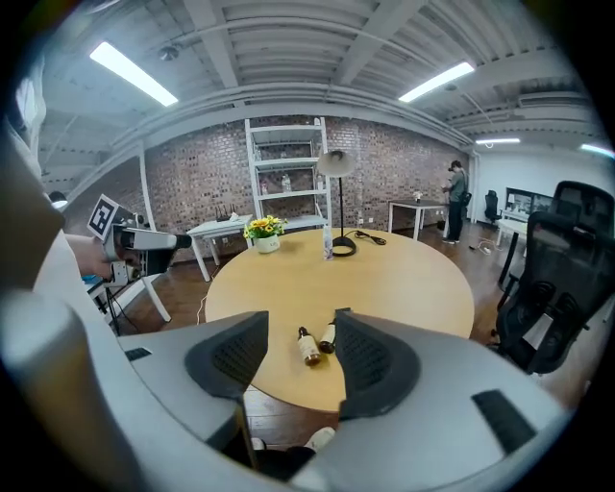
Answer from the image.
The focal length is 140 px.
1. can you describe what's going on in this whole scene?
a gripper with dark pads is reaching over a round wooden table with a couple of small brown bottles, a lamp, a clear bottle and a pot of yellow flowers on it. behind it there's a brick-patterned wall with a white shelf, and a person is standing off to the right near another table. there's also a black office chair on the right and bright strip lights on the ceiling.
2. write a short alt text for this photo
wide-angle view from a gripper over a round table in a room with a brick-patterned wall.
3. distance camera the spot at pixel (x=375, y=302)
Approximately 0.35 m.
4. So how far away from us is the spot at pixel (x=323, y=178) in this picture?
Approximately 2.38 m.
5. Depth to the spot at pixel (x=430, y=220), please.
Approximately 3.13 m.
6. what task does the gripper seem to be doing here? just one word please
grasping
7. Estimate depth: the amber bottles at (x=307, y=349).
Approximately 0.22 m.
